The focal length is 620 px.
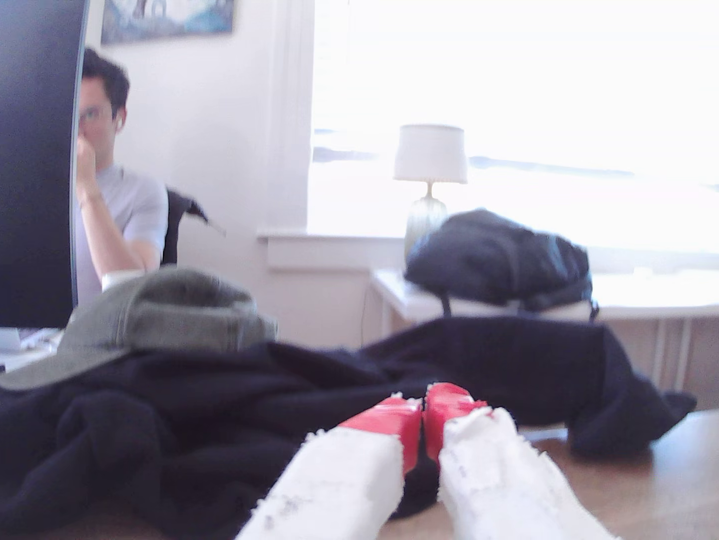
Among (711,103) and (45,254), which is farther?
(711,103)

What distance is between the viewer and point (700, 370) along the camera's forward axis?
119.2 cm

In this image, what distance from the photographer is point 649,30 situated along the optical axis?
1.154m

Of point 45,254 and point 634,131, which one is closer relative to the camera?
point 45,254

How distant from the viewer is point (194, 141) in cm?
111.0

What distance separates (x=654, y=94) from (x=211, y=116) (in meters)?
0.944

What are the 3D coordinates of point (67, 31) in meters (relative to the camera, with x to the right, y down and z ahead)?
(-0.173, -0.141, 0.296)

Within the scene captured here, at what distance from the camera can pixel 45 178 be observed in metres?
0.310

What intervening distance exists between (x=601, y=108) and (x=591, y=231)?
26.8 centimetres

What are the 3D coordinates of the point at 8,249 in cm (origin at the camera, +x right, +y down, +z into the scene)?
(-21.1, -1.4, 31.3)

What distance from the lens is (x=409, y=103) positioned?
1.154 m

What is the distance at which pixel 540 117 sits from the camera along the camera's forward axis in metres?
1.175

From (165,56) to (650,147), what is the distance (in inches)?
40.74

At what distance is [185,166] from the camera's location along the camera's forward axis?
1.116 m

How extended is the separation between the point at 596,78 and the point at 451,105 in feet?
1.102

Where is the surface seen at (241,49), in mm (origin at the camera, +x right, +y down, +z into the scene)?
(-225, -421, 1086)

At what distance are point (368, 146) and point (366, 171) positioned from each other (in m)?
0.050

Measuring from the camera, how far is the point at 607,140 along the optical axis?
1193 mm

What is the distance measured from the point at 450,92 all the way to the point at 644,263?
1.837 ft

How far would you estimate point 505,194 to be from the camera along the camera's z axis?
1.191 meters

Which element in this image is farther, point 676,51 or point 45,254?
point 676,51
